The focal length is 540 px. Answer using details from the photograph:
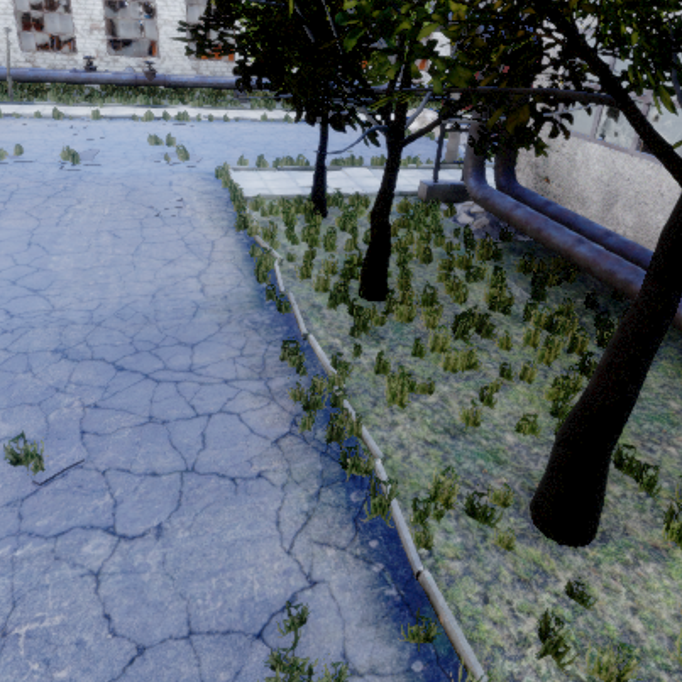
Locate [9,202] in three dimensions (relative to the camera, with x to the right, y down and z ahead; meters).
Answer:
(-8.61, -3.66, 13.81)

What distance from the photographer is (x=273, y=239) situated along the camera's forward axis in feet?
42.1

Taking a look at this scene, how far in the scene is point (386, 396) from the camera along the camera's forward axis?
786 centimetres

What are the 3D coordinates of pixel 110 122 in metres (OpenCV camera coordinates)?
(-10.06, -9.60, 22.71)

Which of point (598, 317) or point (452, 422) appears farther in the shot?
point (598, 317)

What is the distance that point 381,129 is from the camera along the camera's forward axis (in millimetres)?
8058

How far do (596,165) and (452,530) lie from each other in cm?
1016

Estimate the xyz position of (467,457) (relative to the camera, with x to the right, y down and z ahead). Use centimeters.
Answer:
(165, 146, 729)

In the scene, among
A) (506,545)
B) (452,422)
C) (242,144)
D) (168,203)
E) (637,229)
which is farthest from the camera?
(242,144)

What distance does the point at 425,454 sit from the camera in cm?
728

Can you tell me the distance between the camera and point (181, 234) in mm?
12834

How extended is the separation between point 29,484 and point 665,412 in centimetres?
869

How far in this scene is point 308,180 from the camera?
17.3 metres

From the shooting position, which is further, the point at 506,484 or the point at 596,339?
the point at 596,339

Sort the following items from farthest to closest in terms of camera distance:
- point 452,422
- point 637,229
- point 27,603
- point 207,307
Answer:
point 637,229 > point 207,307 > point 452,422 > point 27,603

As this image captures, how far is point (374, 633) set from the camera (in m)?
5.35

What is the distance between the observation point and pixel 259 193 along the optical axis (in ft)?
48.3

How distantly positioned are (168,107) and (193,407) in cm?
2382

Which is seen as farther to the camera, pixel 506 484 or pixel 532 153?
pixel 532 153

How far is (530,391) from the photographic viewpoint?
337 inches

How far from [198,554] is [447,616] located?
2.51 metres

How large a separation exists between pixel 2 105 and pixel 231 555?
26.8 m

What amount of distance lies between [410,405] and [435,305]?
10.5 feet
